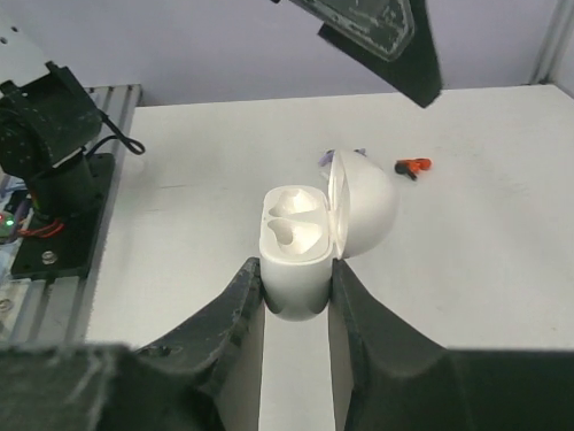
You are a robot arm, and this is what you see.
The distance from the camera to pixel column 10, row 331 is 15 inches.
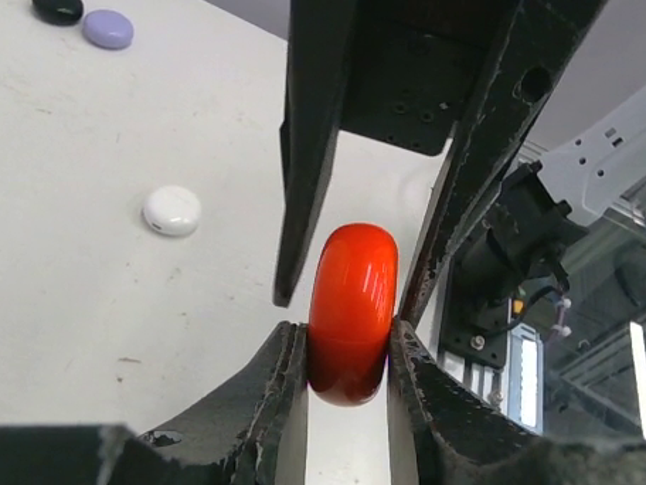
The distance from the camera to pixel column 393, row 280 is 5 inches.
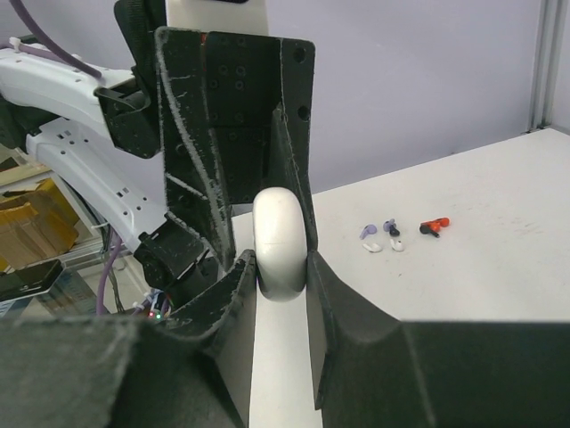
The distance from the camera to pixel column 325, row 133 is 30 inches.
